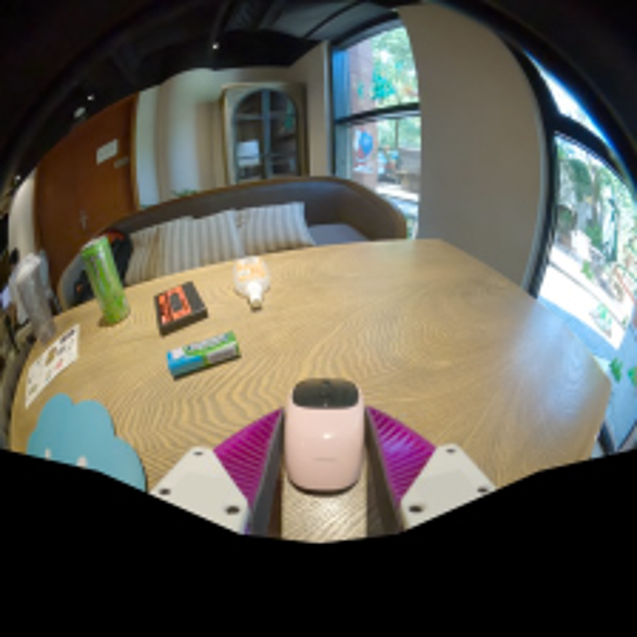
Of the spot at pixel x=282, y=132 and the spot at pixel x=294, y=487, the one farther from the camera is the spot at pixel x=282, y=132.
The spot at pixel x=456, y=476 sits 70 millimeters from the camera.
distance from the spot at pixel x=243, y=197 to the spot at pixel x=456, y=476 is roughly 1439 millimeters
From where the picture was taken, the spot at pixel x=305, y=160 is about 2186 millimeters away.
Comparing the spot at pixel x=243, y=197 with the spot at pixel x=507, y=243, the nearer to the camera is the spot at pixel x=507, y=243.
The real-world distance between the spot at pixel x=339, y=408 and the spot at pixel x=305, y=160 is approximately 2644 millimeters.
